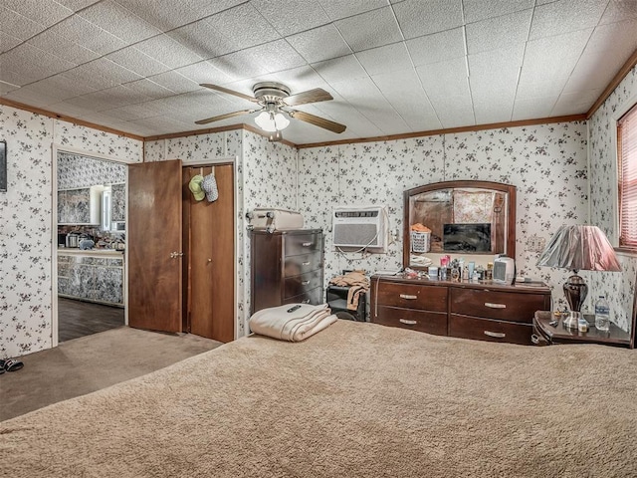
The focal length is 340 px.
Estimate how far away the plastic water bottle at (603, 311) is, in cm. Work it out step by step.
Opposite edges: (602, 295), (602, 331)
Physical span ≈ 22.7 cm
Span in the image = 331 - 295 = 36 px
Distance = focal length · physical span / span in the image = 340 · 22.7 / 36 = 214.4 cm
